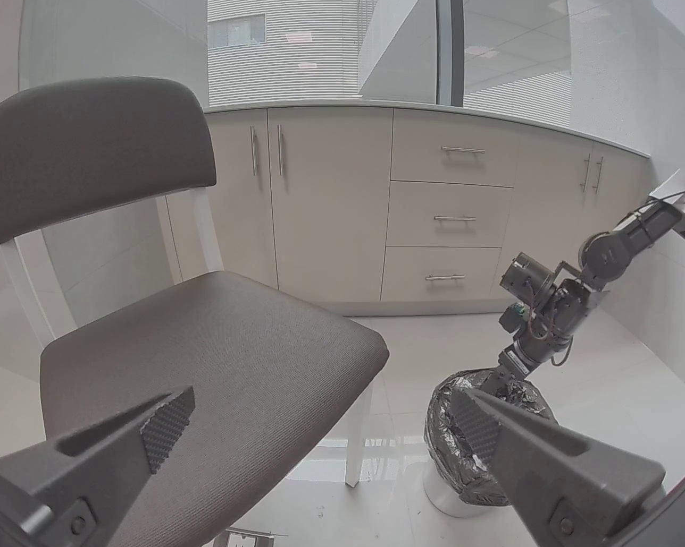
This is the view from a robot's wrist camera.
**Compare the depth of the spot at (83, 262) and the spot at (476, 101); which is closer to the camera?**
The spot at (83, 262)

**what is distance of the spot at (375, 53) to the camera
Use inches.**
Roughly 41.5 inches

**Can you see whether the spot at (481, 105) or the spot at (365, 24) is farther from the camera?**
The spot at (481, 105)

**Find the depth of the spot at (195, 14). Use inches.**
Roughly 31.5 inches

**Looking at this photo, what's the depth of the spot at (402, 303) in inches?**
Roughly 42.9 inches

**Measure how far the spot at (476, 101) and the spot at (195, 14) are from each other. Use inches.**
Roughly 54.0 inches

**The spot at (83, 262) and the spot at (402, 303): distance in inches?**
Roughly 41.4 inches

